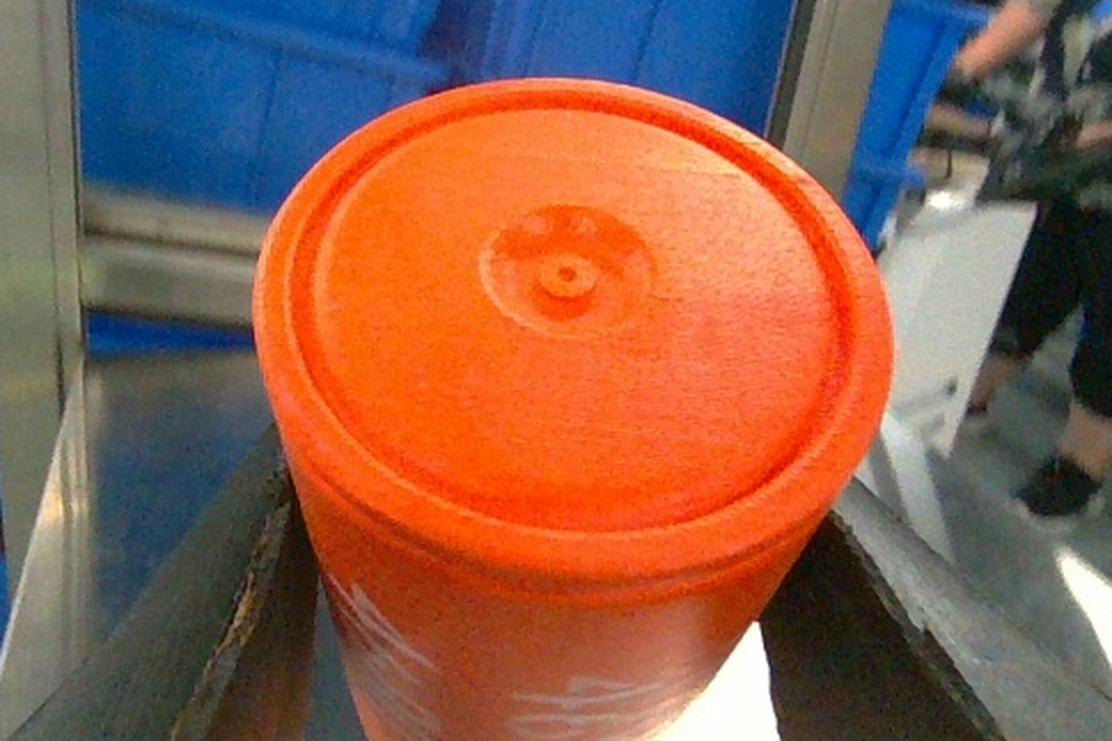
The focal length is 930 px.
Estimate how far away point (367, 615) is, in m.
0.074
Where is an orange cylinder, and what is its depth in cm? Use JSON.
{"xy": [576, 331], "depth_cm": 6.8}
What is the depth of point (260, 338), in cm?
6.7
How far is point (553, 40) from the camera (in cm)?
79.5
